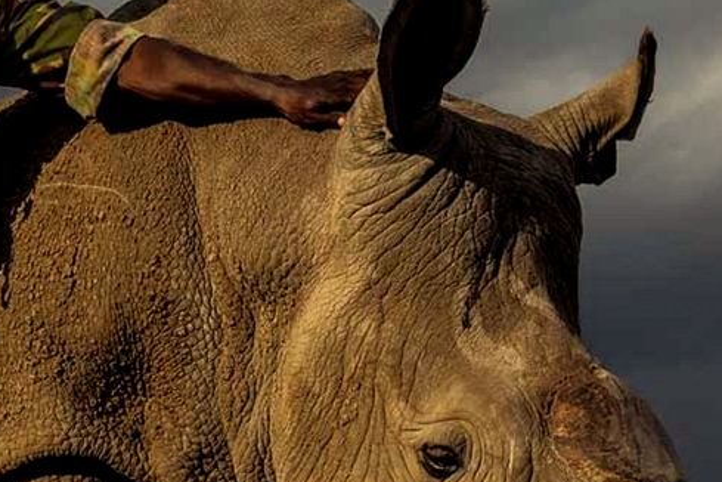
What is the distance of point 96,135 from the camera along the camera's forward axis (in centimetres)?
443

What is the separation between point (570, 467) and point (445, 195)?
77 cm

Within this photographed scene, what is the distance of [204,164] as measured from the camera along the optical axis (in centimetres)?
425

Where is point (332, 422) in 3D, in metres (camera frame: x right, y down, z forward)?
(-0.06, 0.42, 3.74)

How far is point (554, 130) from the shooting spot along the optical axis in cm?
432

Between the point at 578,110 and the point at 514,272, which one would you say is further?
the point at 578,110

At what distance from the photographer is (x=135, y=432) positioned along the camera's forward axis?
13.7 ft

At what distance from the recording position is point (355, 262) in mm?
3799

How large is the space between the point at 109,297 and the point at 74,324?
0.12 metres

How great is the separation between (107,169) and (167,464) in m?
0.82

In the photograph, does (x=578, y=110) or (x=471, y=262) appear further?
(x=578, y=110)

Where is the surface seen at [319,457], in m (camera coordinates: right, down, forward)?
(-0.10, 0.50, 3.75)

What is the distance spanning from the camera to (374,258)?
376cm

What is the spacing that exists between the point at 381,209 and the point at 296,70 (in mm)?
758

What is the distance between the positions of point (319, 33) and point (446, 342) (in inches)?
50.4

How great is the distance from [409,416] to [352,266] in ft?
1.37

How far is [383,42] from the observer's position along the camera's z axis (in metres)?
3.57

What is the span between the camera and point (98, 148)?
4393mm

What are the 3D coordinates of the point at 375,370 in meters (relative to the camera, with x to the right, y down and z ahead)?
(0.03, 0.29, 3.67)

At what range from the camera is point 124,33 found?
431 cm
